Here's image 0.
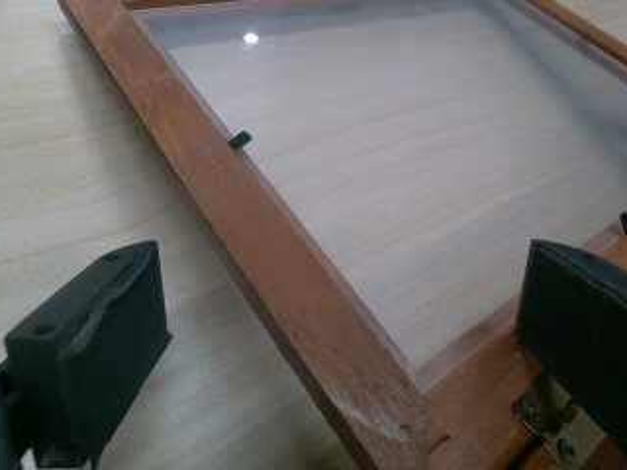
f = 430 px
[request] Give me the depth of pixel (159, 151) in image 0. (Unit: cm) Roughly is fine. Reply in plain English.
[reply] It's 10 cm away.
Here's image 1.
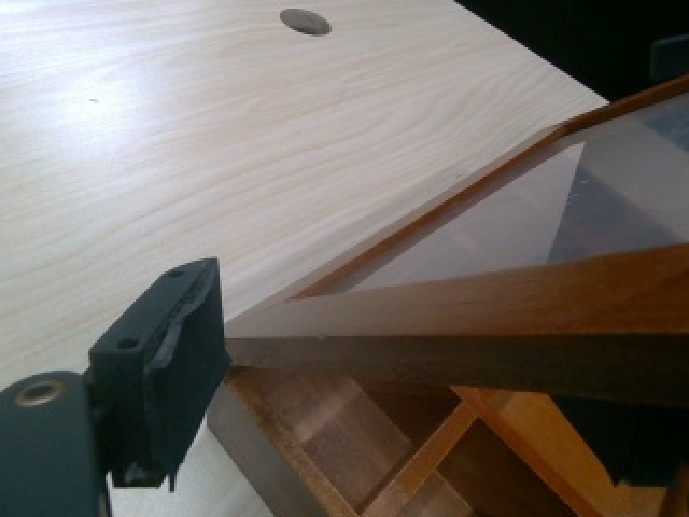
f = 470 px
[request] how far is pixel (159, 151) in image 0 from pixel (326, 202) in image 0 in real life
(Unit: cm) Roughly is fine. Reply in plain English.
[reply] 7 cm or so.
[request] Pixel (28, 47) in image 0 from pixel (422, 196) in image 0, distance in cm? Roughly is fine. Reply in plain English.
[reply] They're about 16 cm apart.
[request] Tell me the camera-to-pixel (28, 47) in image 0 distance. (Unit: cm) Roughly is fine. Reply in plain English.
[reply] It's 15 cm away.
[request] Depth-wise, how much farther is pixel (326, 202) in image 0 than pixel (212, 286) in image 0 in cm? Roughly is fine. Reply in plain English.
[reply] By about 3 cm.
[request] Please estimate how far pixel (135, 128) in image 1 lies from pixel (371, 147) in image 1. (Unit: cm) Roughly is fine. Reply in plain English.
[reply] roughly 16 cm
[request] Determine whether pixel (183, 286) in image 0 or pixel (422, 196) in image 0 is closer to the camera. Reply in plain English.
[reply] Pixel (183, 286) in image 0 is nearer the lens.
